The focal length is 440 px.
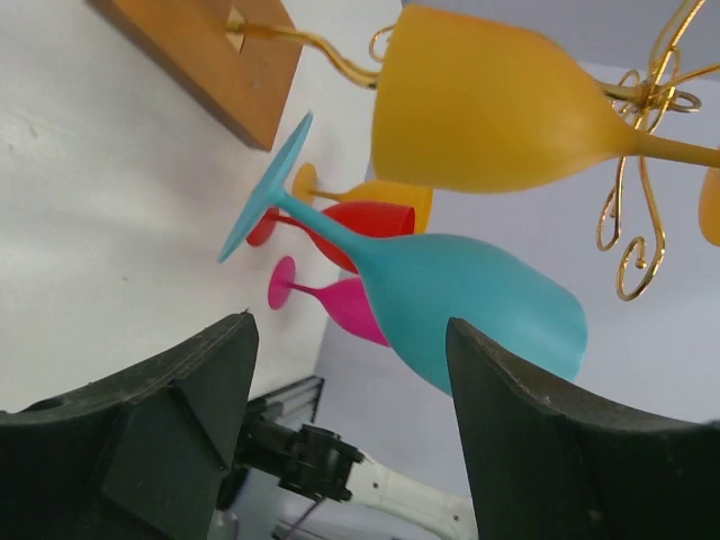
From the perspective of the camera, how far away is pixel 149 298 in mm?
352

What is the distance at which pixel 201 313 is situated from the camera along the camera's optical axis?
43.0 cm

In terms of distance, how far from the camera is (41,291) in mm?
261

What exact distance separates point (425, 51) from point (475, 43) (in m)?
0.021

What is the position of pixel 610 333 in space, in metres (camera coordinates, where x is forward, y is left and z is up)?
(0.816, -0.458, -0.111)

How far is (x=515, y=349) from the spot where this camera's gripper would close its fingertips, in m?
0.095

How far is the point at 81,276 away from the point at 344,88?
47.3 centimetres

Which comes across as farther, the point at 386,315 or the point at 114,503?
the point at 386,315

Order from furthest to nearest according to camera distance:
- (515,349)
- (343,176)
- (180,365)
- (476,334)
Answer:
1. (343,176)
2. (515,349)
3. (476,334)
4. (180,365)

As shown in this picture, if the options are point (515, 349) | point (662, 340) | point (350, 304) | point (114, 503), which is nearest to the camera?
point (114, 503)

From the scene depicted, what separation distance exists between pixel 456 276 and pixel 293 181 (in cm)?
38.8

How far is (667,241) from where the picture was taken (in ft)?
2.629

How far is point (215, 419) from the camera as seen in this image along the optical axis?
0.356 ft

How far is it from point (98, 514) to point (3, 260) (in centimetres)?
23.3

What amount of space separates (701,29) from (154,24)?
823mm

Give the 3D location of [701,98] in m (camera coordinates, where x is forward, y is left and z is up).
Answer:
(0.799, -0.618, 0.323)

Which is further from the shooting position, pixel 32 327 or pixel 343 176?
pixel 343 176

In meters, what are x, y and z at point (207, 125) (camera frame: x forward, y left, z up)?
(0.368, 0.132, 0.125)

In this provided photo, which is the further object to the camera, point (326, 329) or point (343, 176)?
point (326, 329)

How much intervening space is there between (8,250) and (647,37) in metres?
0.927

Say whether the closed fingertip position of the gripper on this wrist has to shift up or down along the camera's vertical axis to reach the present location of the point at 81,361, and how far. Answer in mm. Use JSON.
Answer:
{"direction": "down", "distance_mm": 44}

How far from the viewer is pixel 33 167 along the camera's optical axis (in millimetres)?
238

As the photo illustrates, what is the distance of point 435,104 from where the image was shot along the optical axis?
18.9cm

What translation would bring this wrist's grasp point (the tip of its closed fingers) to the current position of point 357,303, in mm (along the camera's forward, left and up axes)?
(383, 5, -19)

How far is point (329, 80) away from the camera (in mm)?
580

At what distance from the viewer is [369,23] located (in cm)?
66.5

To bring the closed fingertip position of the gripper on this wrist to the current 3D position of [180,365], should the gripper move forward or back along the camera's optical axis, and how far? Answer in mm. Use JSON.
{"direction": "back", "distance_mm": 53}
